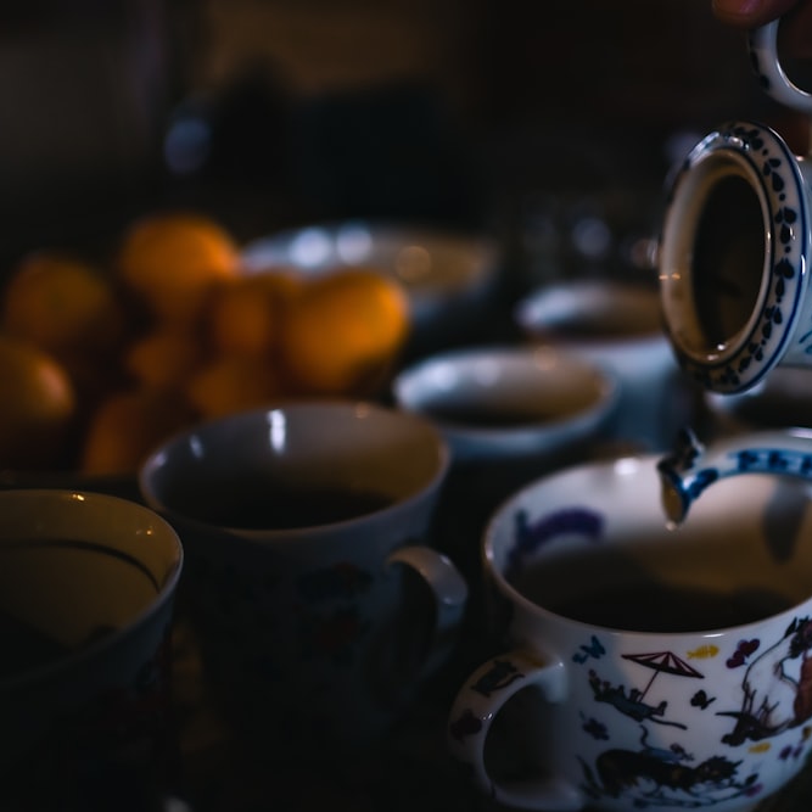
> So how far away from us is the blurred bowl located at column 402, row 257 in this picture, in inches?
~28.6 inches
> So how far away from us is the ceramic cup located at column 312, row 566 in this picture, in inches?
~16.0 inches
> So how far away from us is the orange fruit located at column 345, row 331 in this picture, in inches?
~21.0 inches
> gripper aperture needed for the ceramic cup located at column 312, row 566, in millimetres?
~77 millimetres
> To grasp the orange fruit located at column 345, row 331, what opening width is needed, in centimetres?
~5.4 centimetres
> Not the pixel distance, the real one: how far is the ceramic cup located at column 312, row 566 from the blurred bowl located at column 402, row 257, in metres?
~0.342 metres
